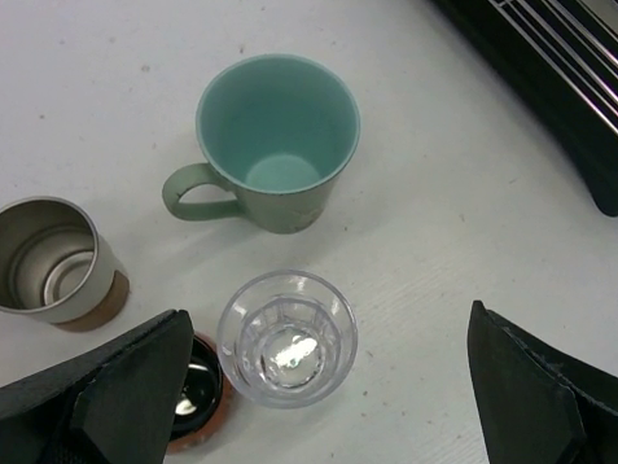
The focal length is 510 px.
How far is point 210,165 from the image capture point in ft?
1.078

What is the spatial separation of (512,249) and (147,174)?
31.5cm

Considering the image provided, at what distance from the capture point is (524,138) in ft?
1.501

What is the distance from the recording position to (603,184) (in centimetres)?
41.0

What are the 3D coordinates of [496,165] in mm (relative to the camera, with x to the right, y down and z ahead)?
(169, -60, 446)

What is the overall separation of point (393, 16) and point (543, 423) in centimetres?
49.2

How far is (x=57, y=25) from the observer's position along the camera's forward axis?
499 mm

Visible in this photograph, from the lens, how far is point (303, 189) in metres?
0.316

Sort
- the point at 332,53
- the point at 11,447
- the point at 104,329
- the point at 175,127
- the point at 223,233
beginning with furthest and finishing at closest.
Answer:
the point at 332,53 → the point at 175,127 → the point at 223,233 → the point at 104,329 → the point at 11,447

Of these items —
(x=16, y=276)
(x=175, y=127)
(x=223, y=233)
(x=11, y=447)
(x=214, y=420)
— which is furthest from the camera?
(x=175, y=127)

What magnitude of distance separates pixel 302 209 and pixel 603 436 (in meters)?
0.295

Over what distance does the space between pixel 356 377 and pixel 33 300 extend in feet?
0.788

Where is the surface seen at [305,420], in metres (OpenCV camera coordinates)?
(-0.003, 0.138, 0.362)

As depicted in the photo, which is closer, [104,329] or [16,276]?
[16,276]

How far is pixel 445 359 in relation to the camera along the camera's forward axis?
37.9 centimetres

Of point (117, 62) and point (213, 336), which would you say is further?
point (117, 62)

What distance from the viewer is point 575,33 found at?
0.441m

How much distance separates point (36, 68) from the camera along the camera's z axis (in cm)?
48.0

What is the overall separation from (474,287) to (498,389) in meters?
0.304

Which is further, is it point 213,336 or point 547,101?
point 547,101

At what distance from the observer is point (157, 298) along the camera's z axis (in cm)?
39.7

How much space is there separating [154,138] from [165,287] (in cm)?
13.6

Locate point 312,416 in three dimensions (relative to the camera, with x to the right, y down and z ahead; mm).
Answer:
(3, 135, 363)
